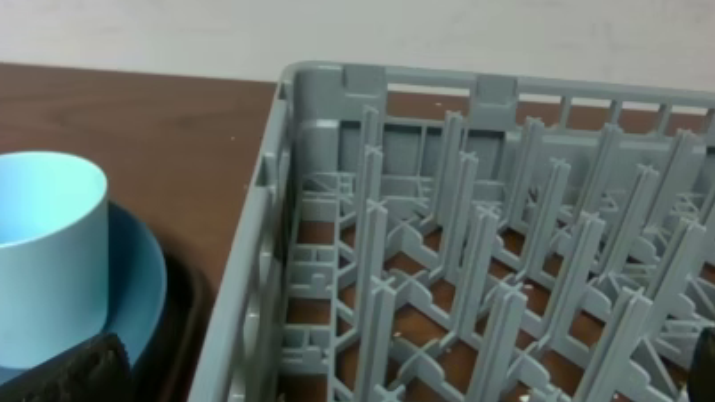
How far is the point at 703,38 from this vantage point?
1.934ft

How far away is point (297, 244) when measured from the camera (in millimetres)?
384

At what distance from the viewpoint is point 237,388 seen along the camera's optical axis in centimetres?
19.5

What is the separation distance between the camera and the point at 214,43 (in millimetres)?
587

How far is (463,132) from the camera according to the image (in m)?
0.408

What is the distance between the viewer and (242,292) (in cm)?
20.5

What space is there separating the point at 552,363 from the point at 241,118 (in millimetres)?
349

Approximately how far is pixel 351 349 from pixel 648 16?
1.608ft

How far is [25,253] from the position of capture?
0.239 meters

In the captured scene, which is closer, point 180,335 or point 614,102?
point 180,335

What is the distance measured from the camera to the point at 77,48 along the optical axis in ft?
1.929

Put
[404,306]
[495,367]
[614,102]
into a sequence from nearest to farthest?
[495,367] < [404,306] < [614,102]

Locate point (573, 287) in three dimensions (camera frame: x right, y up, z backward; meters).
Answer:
(0.115, -0.046, -0.303)

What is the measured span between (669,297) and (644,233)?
0.348 ft

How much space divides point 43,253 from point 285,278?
0.406ft

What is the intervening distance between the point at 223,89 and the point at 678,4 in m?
0.478

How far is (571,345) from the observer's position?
1.030 feet

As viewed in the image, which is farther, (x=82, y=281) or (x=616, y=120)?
(x=616, y=120)

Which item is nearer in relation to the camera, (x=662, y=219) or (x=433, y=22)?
(x=662, y=219)

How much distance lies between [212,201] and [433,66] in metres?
0.296

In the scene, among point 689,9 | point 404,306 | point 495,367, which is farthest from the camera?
point 689,9

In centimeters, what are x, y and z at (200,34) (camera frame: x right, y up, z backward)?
(-15.7, 16.7, -58.2)

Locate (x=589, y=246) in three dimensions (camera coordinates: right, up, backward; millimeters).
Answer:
(117, -23, -283)
